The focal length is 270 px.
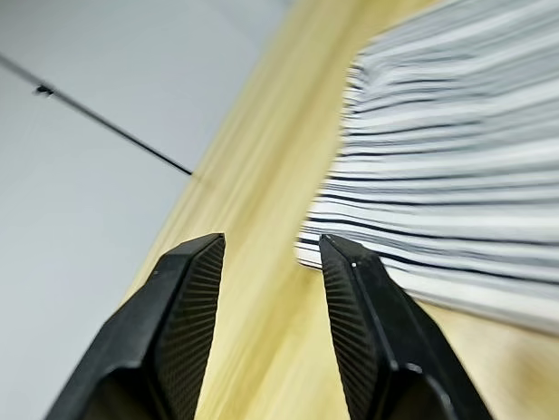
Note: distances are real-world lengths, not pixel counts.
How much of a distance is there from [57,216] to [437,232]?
4.503ft

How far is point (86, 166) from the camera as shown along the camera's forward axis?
44.63 inches

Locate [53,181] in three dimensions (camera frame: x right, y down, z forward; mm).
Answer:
(-899, -111, 1099)

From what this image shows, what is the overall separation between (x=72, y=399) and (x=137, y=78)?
146.3cm

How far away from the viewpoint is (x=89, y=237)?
1.156 m

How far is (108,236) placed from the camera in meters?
1.182

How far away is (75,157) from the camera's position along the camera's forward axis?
1119 mm

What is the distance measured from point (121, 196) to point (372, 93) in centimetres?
118.2

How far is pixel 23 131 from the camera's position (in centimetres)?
107.1

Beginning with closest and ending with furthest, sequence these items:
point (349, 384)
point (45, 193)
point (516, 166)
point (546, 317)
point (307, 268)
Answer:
point (349, 384)
point (546, 317)
point (516, 166)
point (307, 268)
point (45, 193)

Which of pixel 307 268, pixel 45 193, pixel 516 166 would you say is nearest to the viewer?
pixel 516 166

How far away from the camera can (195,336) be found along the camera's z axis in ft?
0.222

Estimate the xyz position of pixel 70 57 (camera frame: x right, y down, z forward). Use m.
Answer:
(-0.867, -0.630, 1.168)

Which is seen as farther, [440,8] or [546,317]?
[440,8]

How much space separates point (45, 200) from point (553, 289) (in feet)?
4.705

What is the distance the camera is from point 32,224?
42.55 inches

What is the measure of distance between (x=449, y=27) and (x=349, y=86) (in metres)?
0.117

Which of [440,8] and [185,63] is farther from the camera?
[185,63]

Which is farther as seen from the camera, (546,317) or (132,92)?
(132,92)

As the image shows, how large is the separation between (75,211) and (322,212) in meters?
1.238

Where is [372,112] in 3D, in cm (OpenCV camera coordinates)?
(9.5, -9.9, 28.7)

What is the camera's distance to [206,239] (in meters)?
0.087

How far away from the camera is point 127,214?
1.202 meters
